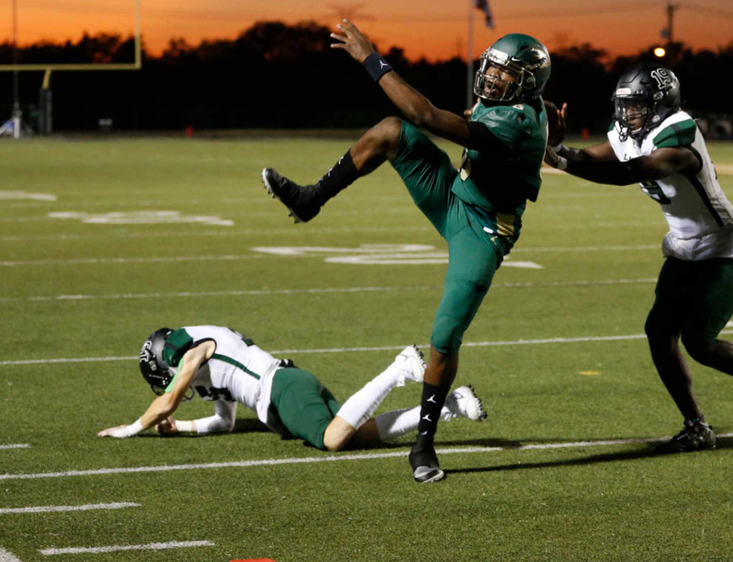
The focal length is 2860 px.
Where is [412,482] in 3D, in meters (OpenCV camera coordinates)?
(0.19, 0.85, 12.02)

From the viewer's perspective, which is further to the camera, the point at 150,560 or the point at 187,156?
the point at 187,156

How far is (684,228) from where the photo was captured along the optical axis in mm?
13211

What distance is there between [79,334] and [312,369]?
9.31ft

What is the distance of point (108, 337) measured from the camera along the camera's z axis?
1949cm

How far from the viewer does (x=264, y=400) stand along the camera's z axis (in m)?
13.4

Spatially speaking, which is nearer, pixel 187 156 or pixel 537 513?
pixel 537 513

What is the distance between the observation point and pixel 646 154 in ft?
42.1

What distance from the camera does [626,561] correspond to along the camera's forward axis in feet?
32.1

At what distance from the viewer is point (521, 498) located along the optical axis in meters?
11.5

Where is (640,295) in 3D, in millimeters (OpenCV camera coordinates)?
(2297, 125, 23940)

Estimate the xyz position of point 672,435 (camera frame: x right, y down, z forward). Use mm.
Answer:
(1505, 762, 14052)

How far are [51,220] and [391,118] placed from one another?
85.7 feet

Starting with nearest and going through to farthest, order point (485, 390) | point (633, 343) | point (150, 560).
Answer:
point (150, 560) → point (485, 390) → point (633, 343)

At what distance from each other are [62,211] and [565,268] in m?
14.2

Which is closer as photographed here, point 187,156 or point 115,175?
point 115,175

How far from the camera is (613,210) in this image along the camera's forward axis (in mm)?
42325

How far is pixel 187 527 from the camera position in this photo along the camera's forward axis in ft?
34.6

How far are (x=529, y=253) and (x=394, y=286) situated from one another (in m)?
6.02

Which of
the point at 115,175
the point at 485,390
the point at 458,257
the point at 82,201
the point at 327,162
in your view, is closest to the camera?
the point at 458,257

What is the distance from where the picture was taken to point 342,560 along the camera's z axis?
9772mm

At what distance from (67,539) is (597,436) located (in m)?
4.28

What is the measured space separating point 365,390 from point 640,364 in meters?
5.19
